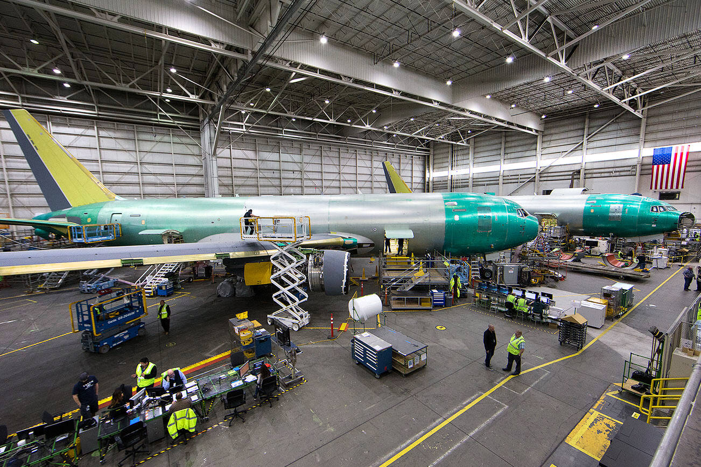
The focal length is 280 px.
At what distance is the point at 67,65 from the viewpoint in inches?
1043

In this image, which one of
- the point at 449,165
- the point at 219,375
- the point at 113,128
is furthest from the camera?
the point at 449,165

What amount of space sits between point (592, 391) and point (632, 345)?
15.6 ft

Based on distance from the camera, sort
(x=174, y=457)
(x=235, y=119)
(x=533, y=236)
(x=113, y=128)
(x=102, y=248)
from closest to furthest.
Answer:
(x=174, y=457), (x=102, y=248), (x=533, y=236), (x=113, y=128), (x=235, y=119)

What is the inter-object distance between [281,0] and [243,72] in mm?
6546

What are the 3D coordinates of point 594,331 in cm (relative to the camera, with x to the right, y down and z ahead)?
(1115, 450, 1296)

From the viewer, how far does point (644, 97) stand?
34531mm

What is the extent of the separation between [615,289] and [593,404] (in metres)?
9.56

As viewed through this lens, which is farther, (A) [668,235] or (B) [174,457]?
(A) [668,235]

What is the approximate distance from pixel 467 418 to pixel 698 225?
45.7 meters

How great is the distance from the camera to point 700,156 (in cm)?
3198

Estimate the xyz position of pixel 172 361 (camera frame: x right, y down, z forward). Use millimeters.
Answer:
(-6947, 4998, 11023)

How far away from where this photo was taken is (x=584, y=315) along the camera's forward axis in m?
13.6

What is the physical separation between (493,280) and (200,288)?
21.4 m

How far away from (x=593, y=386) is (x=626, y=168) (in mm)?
40714

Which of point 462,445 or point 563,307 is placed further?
point 563,307

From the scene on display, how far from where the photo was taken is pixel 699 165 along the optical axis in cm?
3222

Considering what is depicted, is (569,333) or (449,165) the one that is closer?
(569,333)

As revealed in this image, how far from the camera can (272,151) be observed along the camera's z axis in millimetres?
40094

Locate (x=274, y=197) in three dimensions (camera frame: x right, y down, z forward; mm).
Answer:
(-5359, -2518, 19922)

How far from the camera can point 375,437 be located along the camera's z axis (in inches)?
287

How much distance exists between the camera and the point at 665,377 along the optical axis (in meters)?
8.09

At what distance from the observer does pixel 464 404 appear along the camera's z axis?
8.43 metres
